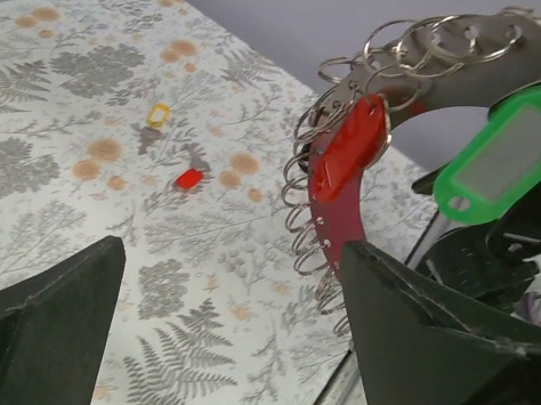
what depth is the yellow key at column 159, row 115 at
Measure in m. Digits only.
0.62

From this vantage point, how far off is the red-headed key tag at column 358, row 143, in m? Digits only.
0.16

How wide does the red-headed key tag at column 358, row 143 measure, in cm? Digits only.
2

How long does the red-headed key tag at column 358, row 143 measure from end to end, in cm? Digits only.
4

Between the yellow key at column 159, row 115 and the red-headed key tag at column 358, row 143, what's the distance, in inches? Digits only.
19

